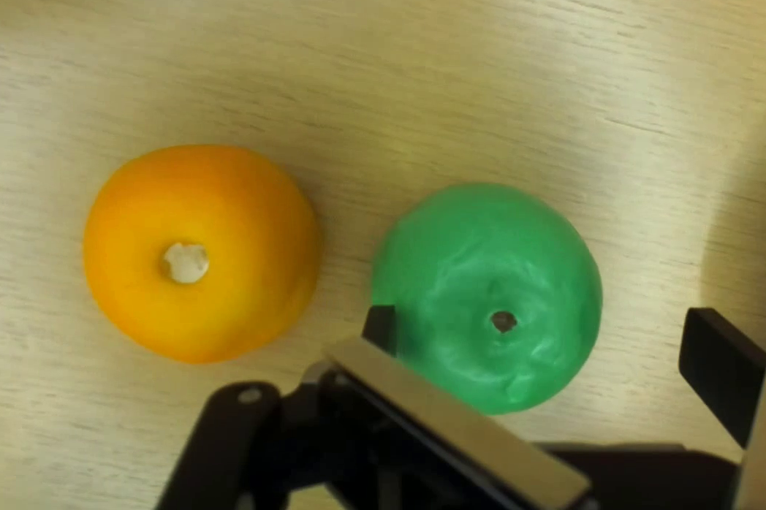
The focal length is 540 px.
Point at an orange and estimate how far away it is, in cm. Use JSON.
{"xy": [199, 254], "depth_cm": 17.0}
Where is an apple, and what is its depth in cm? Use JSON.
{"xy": [487, 276], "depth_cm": 15.6}
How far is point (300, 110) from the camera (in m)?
0.22
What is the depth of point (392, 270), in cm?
17.1
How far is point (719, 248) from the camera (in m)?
0.23
